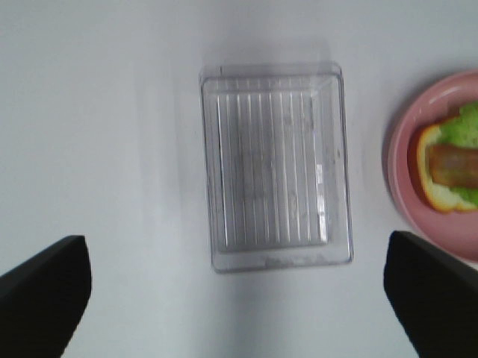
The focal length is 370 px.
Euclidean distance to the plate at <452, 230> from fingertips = 36.4 centimeters
